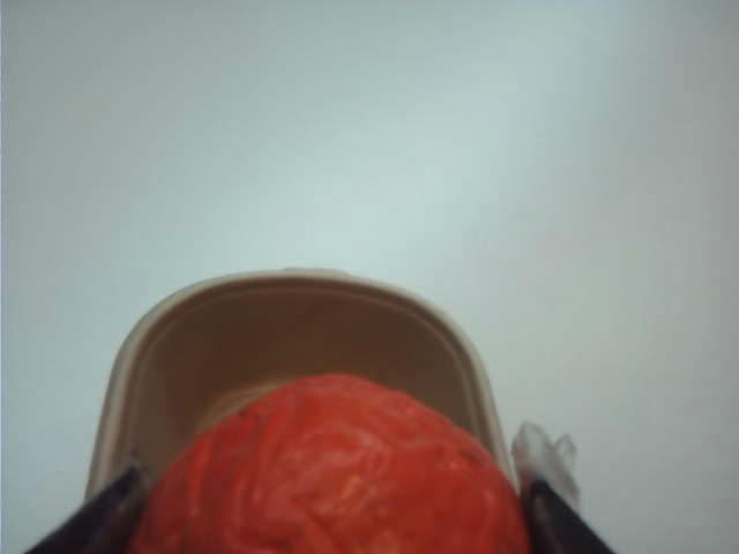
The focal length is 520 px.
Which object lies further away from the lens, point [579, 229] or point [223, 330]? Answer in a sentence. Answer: I'd go with point [579, 229].
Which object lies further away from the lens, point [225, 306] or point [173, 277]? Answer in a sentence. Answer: I'd go with point [173, 277].
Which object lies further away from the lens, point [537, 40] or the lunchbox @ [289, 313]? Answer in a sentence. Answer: I'd go with point [537, 40].
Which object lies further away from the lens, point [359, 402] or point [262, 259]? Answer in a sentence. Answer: I'd go with point [262, 259].
